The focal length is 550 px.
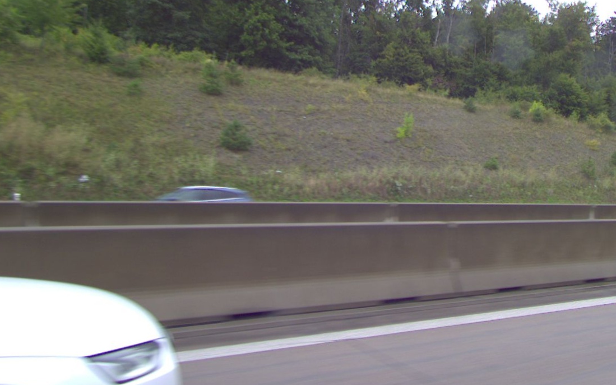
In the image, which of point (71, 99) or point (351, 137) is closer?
point (71, 99)

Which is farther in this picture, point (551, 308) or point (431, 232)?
point (431, 232)

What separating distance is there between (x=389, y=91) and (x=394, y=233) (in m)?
42.8

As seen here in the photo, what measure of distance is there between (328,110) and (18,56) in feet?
64.7

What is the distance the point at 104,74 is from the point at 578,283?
33.6 meters

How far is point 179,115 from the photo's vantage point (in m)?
34.8

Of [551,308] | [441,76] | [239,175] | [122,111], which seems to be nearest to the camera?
[551,308]

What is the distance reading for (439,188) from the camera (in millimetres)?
36273

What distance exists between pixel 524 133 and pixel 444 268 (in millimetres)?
46666

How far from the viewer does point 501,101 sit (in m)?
65.9

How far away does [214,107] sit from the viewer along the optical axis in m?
36.8

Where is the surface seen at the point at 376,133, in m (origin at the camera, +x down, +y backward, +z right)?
(-4.22, -40.60, 5.12)

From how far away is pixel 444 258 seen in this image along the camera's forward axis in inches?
305

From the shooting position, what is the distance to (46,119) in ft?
101

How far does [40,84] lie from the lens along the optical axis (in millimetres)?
33462

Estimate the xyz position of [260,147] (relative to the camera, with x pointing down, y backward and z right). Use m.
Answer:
(-2.64, -34.43, -2.84)

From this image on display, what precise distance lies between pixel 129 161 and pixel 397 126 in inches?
791

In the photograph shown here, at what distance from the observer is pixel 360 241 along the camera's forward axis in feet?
23.5

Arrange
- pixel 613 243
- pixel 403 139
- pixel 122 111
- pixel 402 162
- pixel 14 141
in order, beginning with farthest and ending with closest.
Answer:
pixel 403 139 → pixel 402 162 → pixel 122 111 → pixel 14 141 → pixel 613 243

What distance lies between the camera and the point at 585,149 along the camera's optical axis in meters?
51.7

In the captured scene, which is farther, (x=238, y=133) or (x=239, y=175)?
(x=238, y=133)

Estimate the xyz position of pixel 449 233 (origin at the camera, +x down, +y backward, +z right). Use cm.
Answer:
(57, -779, 205)

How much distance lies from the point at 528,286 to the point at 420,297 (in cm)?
209
